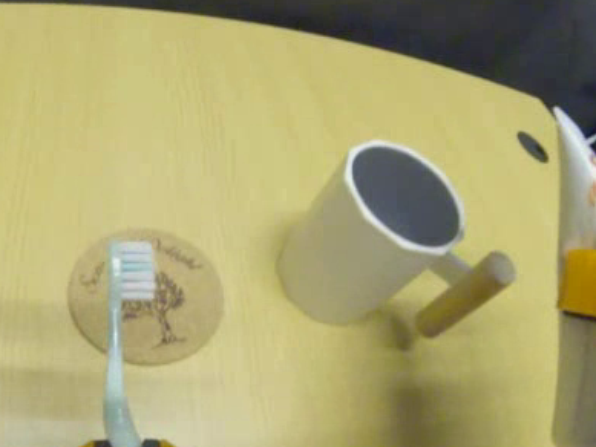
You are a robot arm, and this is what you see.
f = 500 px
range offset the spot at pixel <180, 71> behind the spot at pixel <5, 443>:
9.5 in
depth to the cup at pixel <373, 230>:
9.9 in
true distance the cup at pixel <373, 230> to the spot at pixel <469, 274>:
3.0 in
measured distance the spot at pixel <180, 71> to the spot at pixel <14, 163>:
7.9 in
